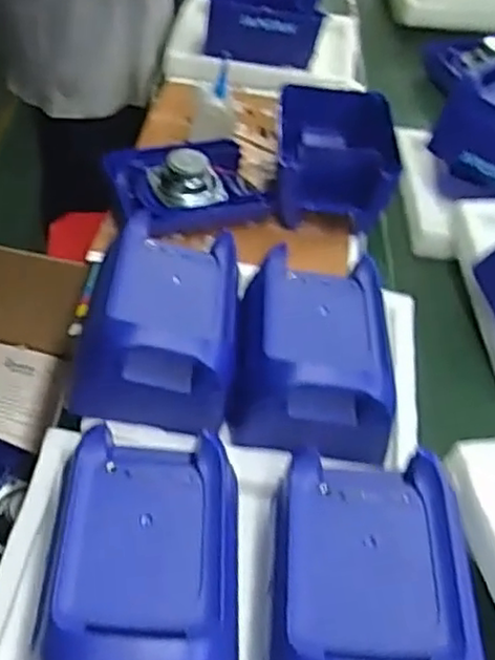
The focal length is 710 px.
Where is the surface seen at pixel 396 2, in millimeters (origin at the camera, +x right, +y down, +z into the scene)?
(337, -742, 1612)

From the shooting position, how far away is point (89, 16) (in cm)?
119.1

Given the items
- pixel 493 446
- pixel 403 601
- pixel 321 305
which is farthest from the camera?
pixel 321 305

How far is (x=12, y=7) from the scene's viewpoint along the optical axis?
1.263 metres

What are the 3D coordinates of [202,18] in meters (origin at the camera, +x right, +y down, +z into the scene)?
(-0.092, -0.641, 1.436)

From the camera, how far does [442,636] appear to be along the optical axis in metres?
0.534

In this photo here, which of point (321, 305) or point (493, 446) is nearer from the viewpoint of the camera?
point (493, 446)

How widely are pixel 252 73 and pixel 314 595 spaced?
1.009m

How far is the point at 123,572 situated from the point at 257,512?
0.200 meters

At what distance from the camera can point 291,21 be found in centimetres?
125.8

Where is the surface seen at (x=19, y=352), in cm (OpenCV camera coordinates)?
(-38.5, 3.7, 118.4)

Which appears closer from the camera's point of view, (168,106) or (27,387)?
(27,387)

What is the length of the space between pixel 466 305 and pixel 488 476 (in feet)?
1.331

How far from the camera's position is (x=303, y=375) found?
0.697 m

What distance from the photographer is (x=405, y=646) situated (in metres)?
0.529

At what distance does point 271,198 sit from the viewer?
0.992 m

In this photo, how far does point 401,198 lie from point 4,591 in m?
0.708

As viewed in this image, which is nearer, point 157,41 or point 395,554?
point 395,554

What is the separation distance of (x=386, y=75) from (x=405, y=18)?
15.4 centimetres

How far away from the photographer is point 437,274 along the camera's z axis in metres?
1.062

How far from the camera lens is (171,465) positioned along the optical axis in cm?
64.2

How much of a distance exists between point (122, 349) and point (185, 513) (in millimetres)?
171

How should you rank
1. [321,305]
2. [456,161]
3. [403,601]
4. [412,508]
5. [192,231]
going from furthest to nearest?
[456,161] > [192,231] > [321,305] > [412,508] > [403,601]
